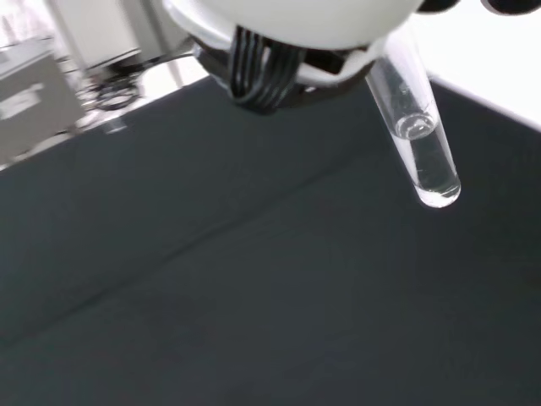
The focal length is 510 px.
Prompt: Give an estimate of the distance between point (84, 24) and point (209, 241). Answer in mm. Just the number.
Response: 1825

Prompt: Give an estimate of the distance between point (179, 172) and point (5, 44). Answer in mm. Just the number.
Response: 1997

Prompt: Give an estimate of the distance between point (170, 305) and point (516, 96). Answer in mm. Just the number.
Response: 505

Prompt: What depth does the camera see point (434, 366) at (mm)? Just the number.
Response: 425

